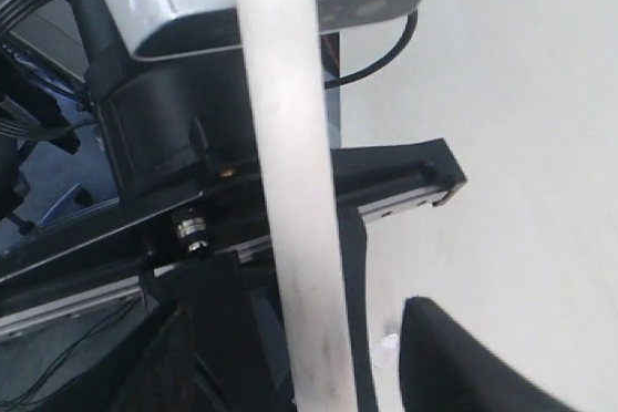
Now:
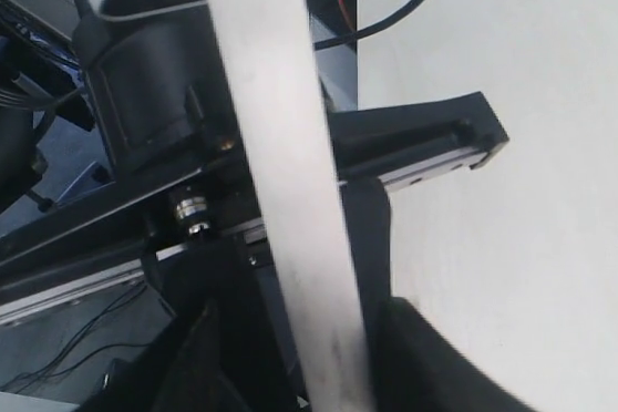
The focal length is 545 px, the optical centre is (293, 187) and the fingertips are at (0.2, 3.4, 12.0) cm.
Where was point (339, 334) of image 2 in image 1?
[329, 336]
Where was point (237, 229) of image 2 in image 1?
[231, 249]
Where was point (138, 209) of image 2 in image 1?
[139, 230]
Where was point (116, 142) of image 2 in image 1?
[124, 167]
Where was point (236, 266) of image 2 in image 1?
[231, 280]
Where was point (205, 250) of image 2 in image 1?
[202, 266]
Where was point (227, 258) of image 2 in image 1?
[223, 273]
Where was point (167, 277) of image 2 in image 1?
[167, 289]
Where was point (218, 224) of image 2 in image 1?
[213, 244]
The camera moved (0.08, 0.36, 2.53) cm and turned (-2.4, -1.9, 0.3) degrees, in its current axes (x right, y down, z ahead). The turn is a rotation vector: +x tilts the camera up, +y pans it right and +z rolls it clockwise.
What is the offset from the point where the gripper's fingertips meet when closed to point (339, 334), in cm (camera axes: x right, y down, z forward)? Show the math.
Same point in image 1: (329, 336)
Lens distortion: too large to triangulate
Estimated depth ≈ 9.8 cm
Right of the camera = (x - centre x) * depth / focal length = (339 - 293) * 9.8 / 545 = 0.8 cm
Down from the camera = (y - centre y) * depth / focal length = (334 - 187) * 9.8 / 545 = 2.6 cm
Offset = (right, down, depth) - fingertips = (0.8, 2.6, 9.8) - (0.2, 3.4, 12.0) = (0.6, -0.8, -2.2) cm
If I closed now, would that point be between the fingertips? maybe
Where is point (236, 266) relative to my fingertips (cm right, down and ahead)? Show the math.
Same point in image 1: (231, 280)
Lens distortion: small
Corrected for the turn = (231, 280) rotated by (2.4, 1.9, -0.3) degrees = (250, 257)
Parallax in x = 250 - 236 = 14 px
Pixels from centre = 250 - 293 = -43 px
Depth = (focal length * move right - pixels from centre * move ahead) / parallax = (545 * 0.08 - (-43) * 2.53) / 14 = (43.6 - (-108.79)) / 14 = 152.39 / 14 = 10.9 cm
Right of the camera = (x - centre x) * depth / focal length = (236 - 293) * 10.9 / 545 = -1.1 cm
Down from the camera = (y - centre y) * depth / focal length = (266 - 187) * 10.9 / 545 = 1.6 cm
Offset = (right, down, depth) - fingertips = (-1.1, 1.6, 10.9) - (0.2, 3.4, 12.0) = (-1.3, -1.8, -1.1) cm
If I closed now, would that point be between the fingertips? no
